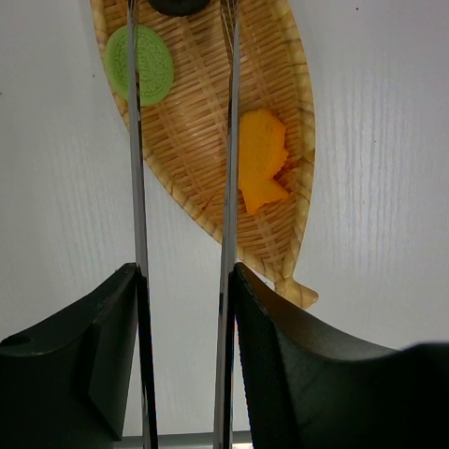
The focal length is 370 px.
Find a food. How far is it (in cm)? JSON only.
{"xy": [263, 153], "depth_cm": 21.9}
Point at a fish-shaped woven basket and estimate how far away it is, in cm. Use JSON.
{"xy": [183, 128], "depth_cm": 23.6}
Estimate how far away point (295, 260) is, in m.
0.22
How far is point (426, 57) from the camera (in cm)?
22.3
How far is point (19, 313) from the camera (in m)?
0.30
